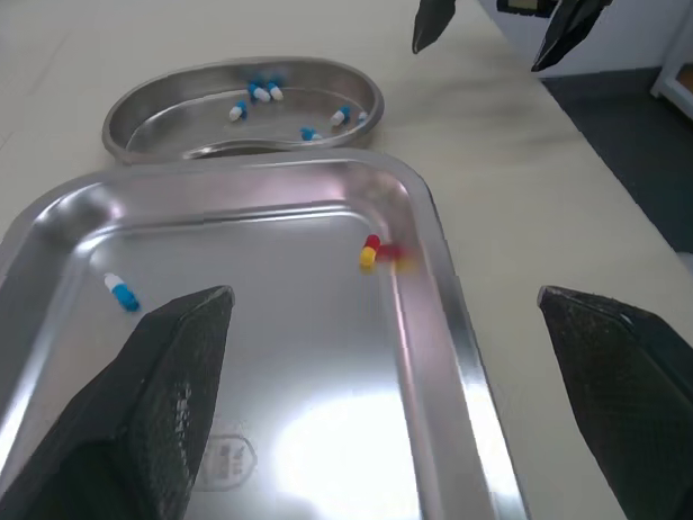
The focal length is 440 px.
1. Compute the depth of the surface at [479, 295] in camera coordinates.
Looks like 8.4in.
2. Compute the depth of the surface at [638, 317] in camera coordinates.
Looks like 2.9in.
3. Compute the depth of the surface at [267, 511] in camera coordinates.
Looks like 6.2in.
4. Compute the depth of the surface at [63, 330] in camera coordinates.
Looks like 8.6in.
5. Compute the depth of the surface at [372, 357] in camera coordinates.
Looks like 7.6in.
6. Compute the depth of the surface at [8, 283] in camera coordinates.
Looks like 8.1in.
